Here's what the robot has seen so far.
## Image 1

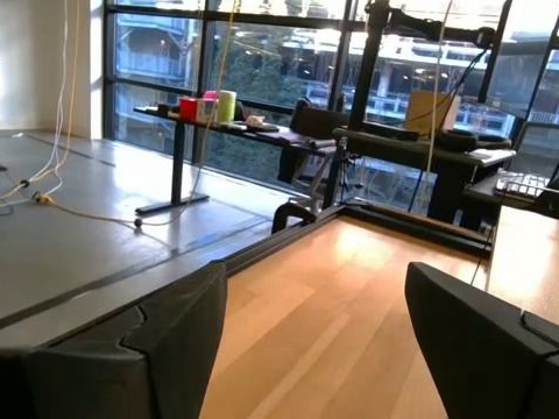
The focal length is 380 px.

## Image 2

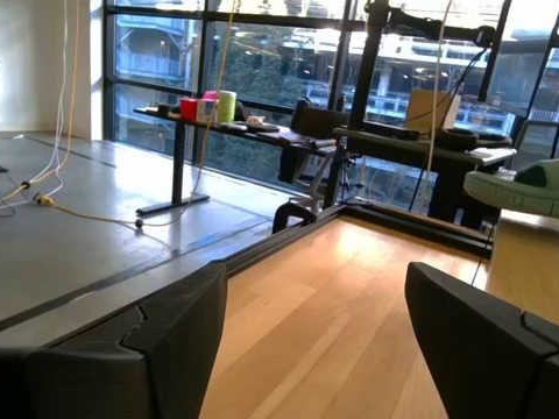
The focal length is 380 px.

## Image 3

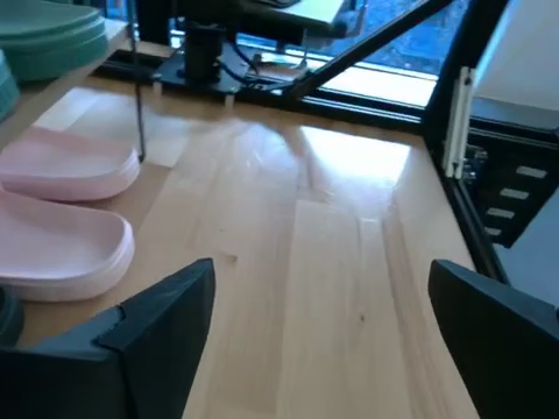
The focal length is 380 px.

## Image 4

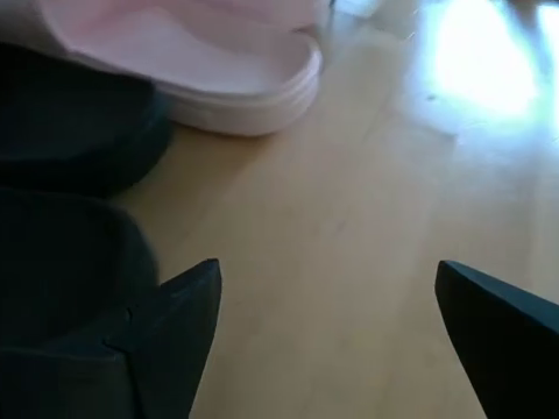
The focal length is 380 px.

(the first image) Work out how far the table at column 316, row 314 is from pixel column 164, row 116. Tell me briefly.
Somewhere around 2.38 meters.
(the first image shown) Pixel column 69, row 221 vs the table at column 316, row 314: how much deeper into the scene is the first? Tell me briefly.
Roughly 2.03 meters farther from the camera.
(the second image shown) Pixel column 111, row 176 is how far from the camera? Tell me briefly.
About 3.51 meters from the camera.
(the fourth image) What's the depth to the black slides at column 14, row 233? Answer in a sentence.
That's 0.14 meters.
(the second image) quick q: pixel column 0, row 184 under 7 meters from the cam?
Yes.
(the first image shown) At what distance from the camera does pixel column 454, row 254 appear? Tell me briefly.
Looks like 0.70 meters.
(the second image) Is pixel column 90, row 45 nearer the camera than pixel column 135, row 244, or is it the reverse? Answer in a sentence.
The closer one is pixel column 135, row 244.
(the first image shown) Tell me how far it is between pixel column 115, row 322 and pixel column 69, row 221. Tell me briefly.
Just about 2.76 meters.
